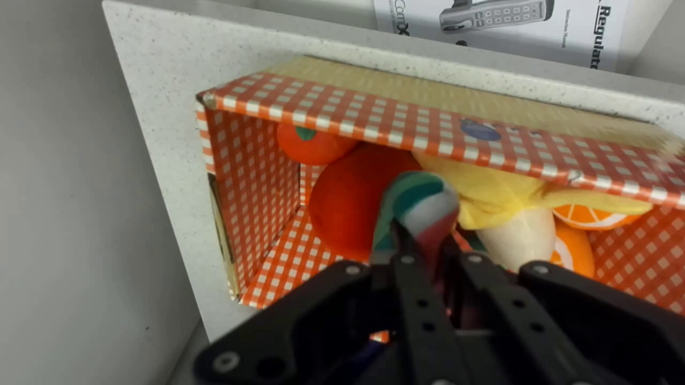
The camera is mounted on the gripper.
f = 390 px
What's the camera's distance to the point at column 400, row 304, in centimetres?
9.7 cm

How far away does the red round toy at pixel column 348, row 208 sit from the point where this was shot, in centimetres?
22.8 cm

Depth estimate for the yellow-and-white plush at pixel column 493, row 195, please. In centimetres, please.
21.0 cm

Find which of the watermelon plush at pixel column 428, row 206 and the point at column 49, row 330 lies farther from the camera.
the point at column 49, row 330

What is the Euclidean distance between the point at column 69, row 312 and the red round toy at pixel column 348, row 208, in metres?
0.370 m

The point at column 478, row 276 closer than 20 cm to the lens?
yes

